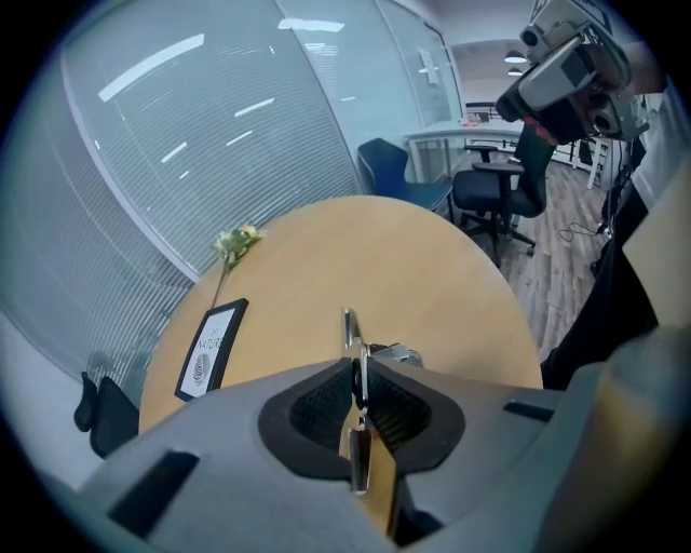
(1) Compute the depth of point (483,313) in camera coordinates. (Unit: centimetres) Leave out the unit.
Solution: 13.1
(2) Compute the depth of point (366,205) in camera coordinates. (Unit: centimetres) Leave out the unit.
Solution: 37.4
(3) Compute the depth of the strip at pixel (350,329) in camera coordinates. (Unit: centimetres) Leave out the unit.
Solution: 16.7
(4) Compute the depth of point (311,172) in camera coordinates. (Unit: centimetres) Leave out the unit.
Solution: 78.3
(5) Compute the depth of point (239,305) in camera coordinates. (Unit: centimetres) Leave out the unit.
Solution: 27.4
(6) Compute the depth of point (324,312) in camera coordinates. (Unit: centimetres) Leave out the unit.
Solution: 20.6
